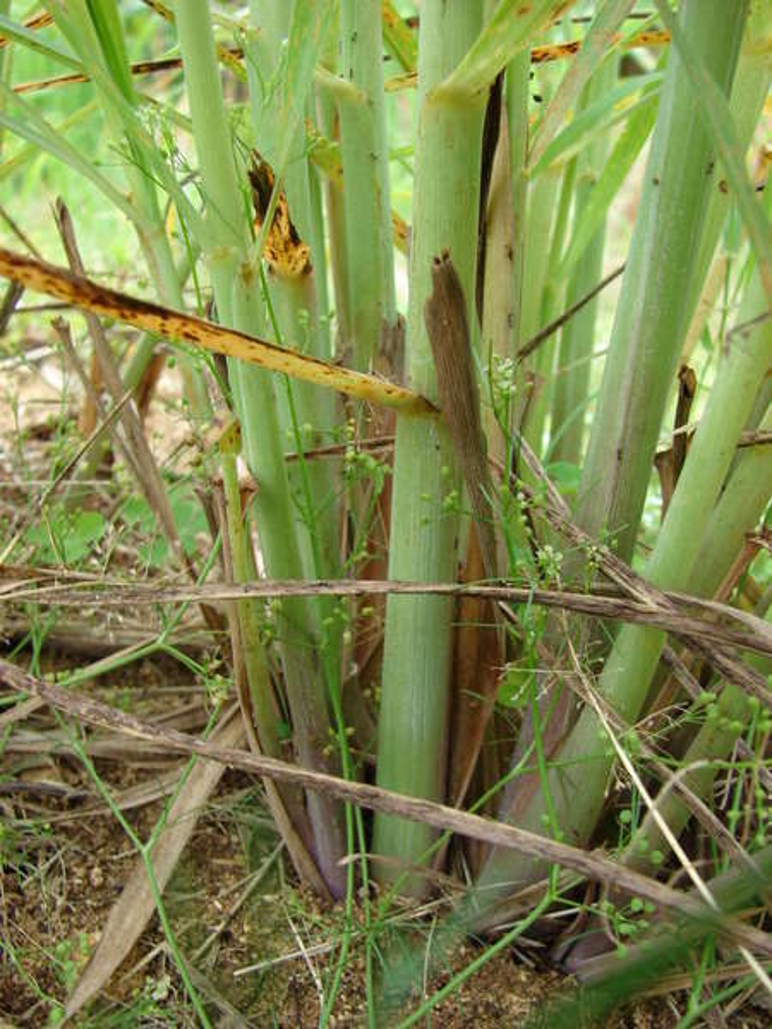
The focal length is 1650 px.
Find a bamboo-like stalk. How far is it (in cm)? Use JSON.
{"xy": [661, 573], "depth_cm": 39.6}
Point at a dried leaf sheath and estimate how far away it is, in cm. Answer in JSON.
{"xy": [462, 395], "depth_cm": 37.9}
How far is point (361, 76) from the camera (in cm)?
41.8
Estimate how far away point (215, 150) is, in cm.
36.8
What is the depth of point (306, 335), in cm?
41.8
